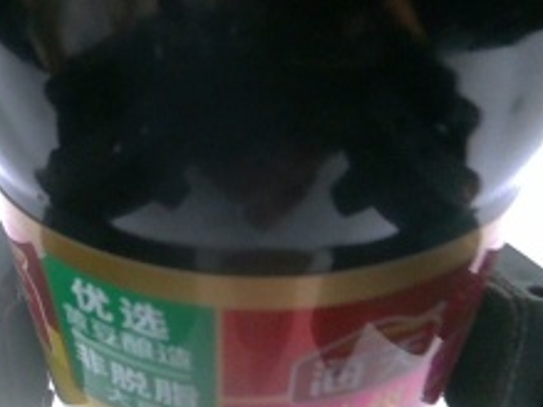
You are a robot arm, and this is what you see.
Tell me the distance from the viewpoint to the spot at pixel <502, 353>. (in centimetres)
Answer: 7.7cm
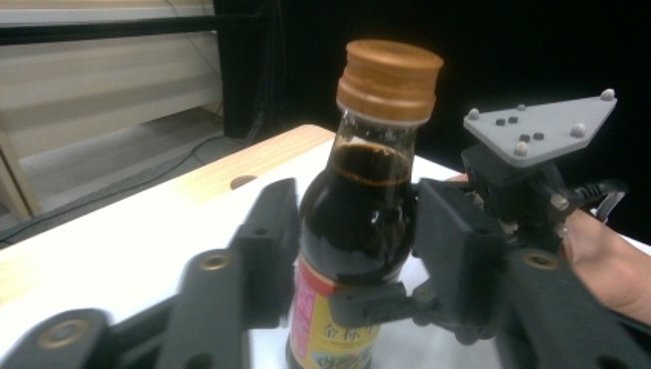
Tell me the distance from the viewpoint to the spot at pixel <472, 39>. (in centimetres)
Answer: 79.5cm
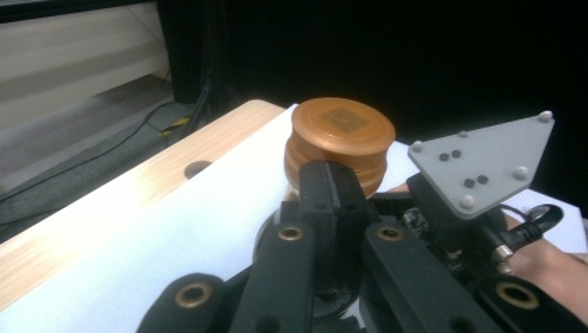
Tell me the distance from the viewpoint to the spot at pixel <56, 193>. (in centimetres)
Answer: 122.6cm
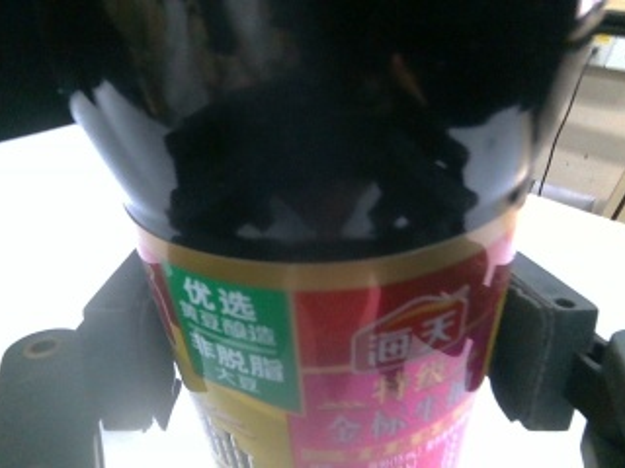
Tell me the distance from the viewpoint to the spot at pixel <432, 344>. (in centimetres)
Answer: 5.9cm
